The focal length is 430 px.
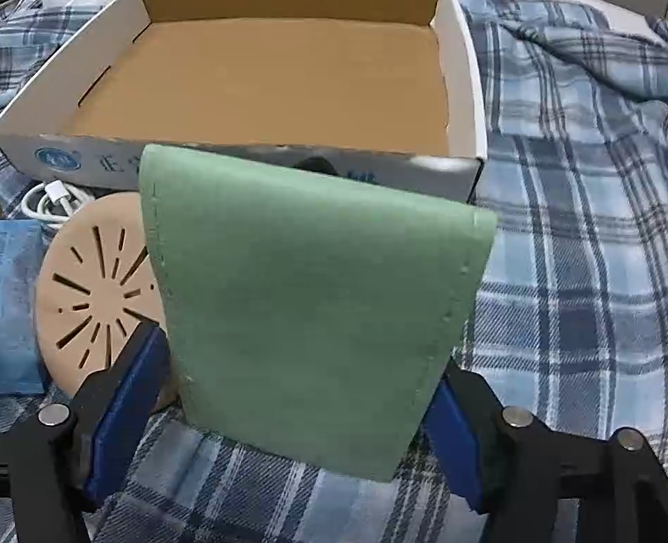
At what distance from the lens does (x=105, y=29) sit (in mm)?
234

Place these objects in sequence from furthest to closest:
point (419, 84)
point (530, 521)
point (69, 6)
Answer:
point (69, 6)
point (419, 84)
point (530, 521)

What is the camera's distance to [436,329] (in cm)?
8.1

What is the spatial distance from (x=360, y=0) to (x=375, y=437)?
273 mm

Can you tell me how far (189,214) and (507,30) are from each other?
0.29 m

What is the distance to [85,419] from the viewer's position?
6.9cm

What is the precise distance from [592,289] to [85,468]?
17.8cm

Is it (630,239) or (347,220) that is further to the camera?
(630,239)

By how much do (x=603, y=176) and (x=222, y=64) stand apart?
23.6cm

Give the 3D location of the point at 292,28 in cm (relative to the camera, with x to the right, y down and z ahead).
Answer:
(-2.5, -16.8, 26.2)

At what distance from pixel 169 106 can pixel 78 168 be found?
0.239 feet

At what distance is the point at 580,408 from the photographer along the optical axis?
5.10 inches

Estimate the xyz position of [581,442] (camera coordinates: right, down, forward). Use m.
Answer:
(0.053, 0.037, 0.074)

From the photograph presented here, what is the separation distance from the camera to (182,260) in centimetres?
8.5

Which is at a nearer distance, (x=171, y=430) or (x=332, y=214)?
(x=332, y=214)

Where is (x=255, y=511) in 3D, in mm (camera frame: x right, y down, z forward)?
(-22, 78, 120)

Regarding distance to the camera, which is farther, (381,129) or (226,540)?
(381,129)

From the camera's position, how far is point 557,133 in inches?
8.02

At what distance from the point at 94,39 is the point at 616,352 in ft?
1.13

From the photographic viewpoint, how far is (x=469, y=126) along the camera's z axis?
0.16 m

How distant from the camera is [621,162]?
0.615 ft

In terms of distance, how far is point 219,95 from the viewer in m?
0.23

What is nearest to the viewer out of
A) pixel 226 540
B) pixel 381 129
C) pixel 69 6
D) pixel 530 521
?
pixel 530 521
